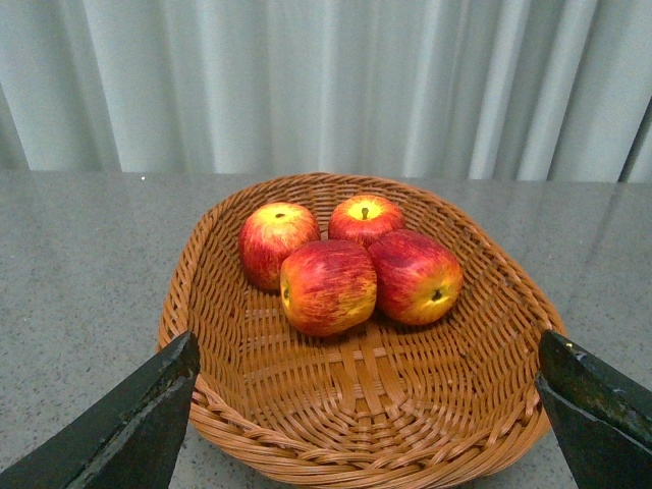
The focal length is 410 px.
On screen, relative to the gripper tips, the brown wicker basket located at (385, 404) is lower.
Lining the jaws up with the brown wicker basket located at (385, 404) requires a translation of 28mm to the right and 138mm down.
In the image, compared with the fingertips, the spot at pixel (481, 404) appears lower.
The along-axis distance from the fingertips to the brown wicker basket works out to 92mm.
